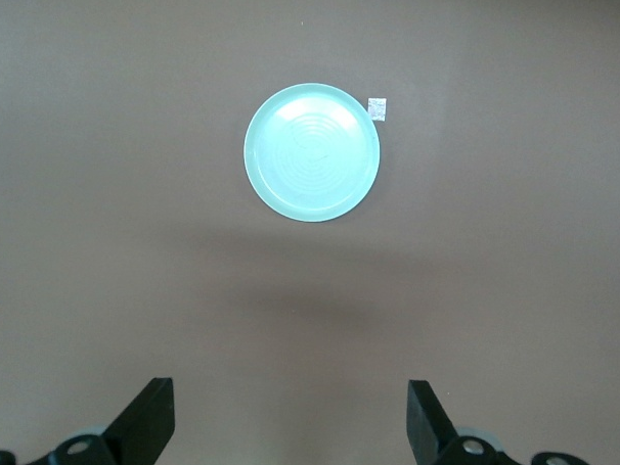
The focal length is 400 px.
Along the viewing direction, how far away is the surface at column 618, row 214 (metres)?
~0.544 metres.
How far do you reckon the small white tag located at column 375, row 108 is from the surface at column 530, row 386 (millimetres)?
~481 millimetres.
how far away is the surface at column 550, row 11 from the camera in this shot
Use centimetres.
~50.6 centimetres.
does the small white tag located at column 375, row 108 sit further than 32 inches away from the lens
No.
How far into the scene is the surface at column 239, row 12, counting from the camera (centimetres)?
~53.0 centimetres.
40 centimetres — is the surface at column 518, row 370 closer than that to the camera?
No.
